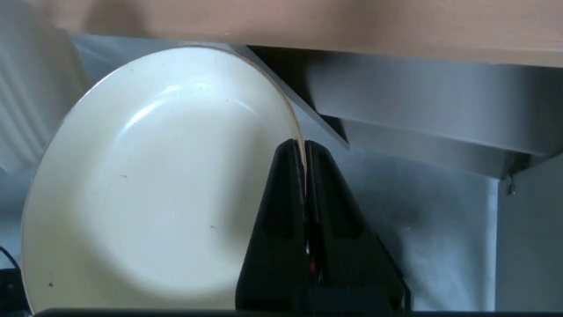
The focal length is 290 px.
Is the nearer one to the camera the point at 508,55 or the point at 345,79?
the point at 508,55

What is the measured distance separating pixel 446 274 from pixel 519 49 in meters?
0.81

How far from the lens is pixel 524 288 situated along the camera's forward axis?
1.498ft

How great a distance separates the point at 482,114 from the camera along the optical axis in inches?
19.11

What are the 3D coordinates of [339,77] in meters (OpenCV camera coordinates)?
(0.126, -0.173, 0.621)

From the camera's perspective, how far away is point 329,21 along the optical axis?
0.745 ft

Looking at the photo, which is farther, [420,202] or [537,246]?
[420,202]

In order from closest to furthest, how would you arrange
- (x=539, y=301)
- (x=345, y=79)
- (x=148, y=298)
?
(x=148, y=298) → (x=539, y=301) → (x=345, y=79)

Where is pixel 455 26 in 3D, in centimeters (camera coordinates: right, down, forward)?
(11.4, -8.6, 18.6)

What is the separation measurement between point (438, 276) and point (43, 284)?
914mm

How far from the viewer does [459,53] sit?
0.18 metres

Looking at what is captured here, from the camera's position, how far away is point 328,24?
22.7cm

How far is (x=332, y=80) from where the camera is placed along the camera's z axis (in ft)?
2.05

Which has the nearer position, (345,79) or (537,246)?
(537,246)

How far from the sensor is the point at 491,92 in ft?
1.59

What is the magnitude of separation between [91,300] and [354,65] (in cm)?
59.8

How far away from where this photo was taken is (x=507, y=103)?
1.549ft

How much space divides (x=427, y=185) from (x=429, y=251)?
19.1 centimetres

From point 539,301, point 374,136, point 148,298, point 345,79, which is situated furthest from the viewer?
point 374,136

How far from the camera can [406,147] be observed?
788 mm

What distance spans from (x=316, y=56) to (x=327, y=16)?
0.44 m

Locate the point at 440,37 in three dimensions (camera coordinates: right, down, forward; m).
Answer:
(0.105, -0.080, 0.188)

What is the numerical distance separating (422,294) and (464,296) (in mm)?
102
